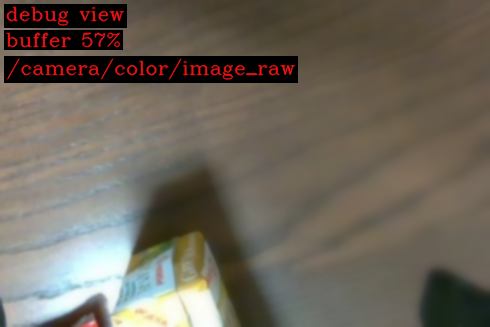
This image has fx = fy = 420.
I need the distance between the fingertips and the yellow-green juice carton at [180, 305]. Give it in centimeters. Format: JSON {"result_cm": 5.7}
